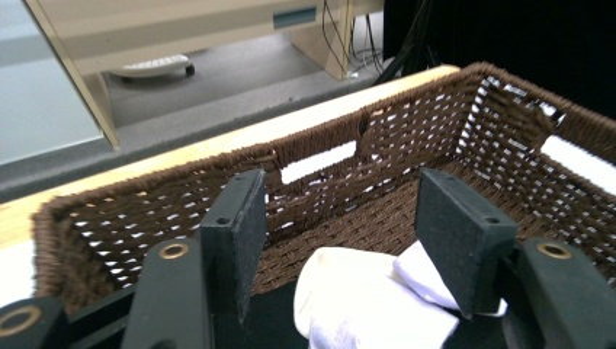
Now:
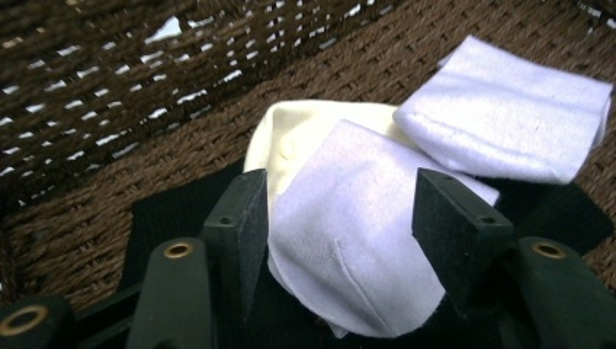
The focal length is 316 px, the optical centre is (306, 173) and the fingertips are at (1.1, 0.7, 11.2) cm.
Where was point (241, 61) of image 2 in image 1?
[295, 217]
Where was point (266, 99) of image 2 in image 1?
[309, 243]
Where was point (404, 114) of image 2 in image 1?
[399, 263]
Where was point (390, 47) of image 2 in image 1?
[392, 214]
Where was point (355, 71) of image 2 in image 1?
[368, 229]
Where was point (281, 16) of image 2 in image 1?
[324, 194]
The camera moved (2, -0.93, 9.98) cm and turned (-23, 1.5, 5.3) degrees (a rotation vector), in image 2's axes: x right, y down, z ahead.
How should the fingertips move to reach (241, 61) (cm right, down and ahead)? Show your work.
Match in image 1: (295, 217)
Lens distortion: small
Corrected for the turn = (295, 217) rotated by (23, -1.5, -5.3) degrees = (284, 89)
Parallax in x = 284 - 241 = 43 px
Pixels from centre = 284 - 306 = -22 px
Depth = (focal length × move right - pixels from centre × move ahead) / parallax = (316 × 2 - (-22) × 9.98) / 43 = (632 - (-219.56)) / 43 = 851.56 / 43 = 19.8 cm
Right of the camera = (x - centre x) × depth / focal length = (241 - 306) × 19.8 / 316 = -4.1 cm
Down from the camera = (y - centre y) × depth / focal length = (61 - 173) × 19.8 / 316 = -7.0 cm
Offset = (right, down, depth) - fingertips = (-4.1, -7.0, 19.8) - (1.1, 0.7, 11.2) = (-5.2, -7.7, 8.6) cm
Between the fingers? no
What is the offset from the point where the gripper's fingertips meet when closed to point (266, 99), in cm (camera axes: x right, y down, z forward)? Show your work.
Match in image 1: (309, 243)
Lens distortion: small
Corrected for the turn = (309, 243) rotated by (23, -1.5, -5.3) degrees = (301, 114)
Parallax in x = 301 - 266 = 35 px
Pixels from centre = 301 - 306 = -5 px
Depth = (focal length × move right - pixels from centre × move ahead) / parallax = (316 × 2 - (-5) × 9.98) / 35 = (632 - (-49.9)) / 35 = 681.9 / 35 = 19.5 cm
Right of the camera = (x - centre x) × depth / focal length = (266 - 306) × 19.5 / 316 = -2.5 cm
Down from the camera = (y - centre y) × depth / focal length = (99 - 173) × 19.5 / 316 = -4.6 cm
Offset = (right, down, depth) - fingertips = (-2.5, -4.6, 19.5) - (1.1, 0.7, 11.2) = (-3.6, -5.3, 8.3) cm
Between the fingers? no
